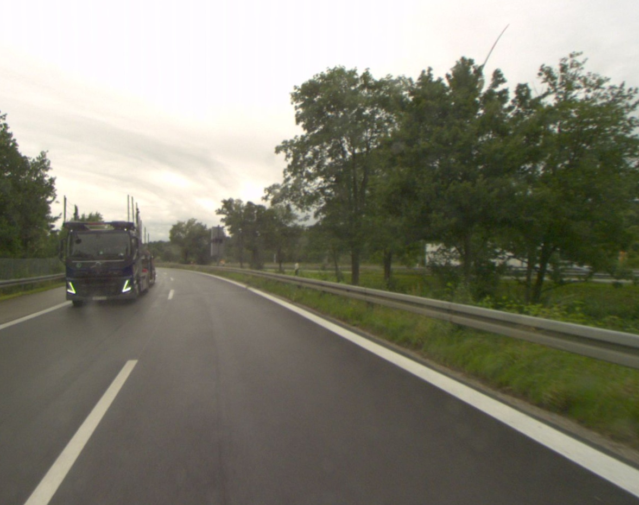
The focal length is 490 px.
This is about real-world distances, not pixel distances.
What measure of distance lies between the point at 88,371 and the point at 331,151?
88.2 feet

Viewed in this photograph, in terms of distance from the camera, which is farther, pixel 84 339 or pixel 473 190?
pixel 473 190

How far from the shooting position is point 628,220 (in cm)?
2159

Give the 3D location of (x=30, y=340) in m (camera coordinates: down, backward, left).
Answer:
(1.93, -9.69, 6.32)

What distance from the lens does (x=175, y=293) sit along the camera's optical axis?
73.4 ft

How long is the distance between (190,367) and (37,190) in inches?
1268

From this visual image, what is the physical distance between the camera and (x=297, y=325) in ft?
39.5

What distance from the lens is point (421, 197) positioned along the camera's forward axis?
1596 centimetres

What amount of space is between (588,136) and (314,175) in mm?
13315

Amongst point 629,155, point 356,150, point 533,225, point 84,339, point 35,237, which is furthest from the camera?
point 35,237

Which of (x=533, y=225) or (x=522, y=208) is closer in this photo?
(x=522, y=208)

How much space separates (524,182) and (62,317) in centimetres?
1570

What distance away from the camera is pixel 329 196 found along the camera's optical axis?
30.6 meters

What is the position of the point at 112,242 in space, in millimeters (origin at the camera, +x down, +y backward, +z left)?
(-386, -18016, 8136)

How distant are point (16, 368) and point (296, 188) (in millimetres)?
24935

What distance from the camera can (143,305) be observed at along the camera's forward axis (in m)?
16.4

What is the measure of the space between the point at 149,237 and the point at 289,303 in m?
10.3

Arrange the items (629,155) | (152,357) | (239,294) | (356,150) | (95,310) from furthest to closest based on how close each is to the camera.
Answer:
(356,150) > (239,294) > (629,155) > (95,310) > (152,357)

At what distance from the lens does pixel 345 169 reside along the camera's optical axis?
90.0 feet

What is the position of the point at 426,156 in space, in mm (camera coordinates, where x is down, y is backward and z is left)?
(-2872, -15984, -2988)

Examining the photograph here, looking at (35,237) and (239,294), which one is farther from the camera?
(35,237)

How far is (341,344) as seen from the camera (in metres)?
9.65

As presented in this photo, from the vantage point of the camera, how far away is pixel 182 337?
10.1 meters
